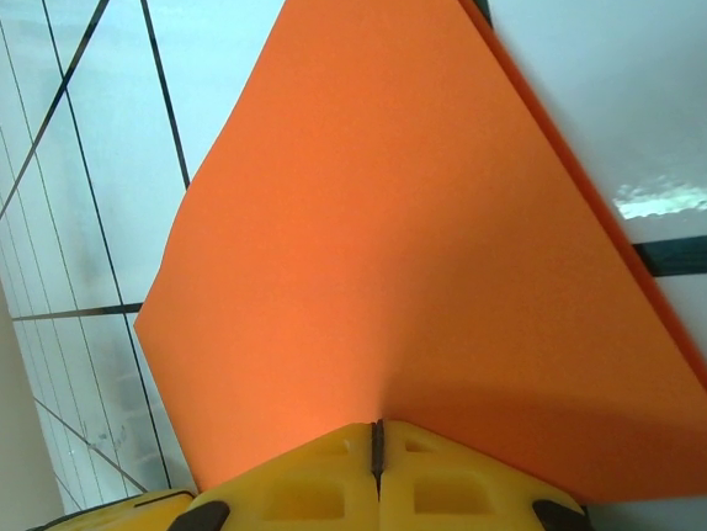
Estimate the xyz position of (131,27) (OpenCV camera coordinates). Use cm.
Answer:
(-6.6, -7.0, 14.6)

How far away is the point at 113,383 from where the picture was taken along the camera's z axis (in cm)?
26.3

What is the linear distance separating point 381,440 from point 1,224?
0.539m

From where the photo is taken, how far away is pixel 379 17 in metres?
0.074

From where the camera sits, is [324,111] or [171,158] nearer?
[324,111]

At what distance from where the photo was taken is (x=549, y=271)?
0.204 feet

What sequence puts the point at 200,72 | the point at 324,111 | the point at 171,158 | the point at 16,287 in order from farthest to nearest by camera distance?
the point at 16,287 → the point at 171,158 → the point at 200,72 → the point at 324,111

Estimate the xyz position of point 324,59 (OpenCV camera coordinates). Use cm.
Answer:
(-0.5, -3.6, 8.5)

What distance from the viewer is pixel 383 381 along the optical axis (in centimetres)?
9.1

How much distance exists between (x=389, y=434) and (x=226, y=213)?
70mm

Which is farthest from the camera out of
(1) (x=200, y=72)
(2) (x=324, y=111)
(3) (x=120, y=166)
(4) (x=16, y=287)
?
(4) (x=16, y=287)

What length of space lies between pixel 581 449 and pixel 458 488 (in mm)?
18

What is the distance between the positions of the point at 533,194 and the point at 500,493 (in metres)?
0.040

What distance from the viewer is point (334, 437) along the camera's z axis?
0.082 metres

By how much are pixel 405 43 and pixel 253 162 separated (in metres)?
0.049

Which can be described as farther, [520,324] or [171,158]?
[171,158]

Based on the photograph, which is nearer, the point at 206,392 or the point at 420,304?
the point at 420,304

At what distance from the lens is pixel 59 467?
56.5 centimetres

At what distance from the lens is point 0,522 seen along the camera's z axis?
24.22 inches

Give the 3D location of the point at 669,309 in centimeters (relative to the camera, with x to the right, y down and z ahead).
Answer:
(3.5, 0.5, 5.2)

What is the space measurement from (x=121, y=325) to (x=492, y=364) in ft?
0.659

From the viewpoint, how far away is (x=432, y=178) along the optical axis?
0.237 feet

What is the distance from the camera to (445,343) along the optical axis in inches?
3.06
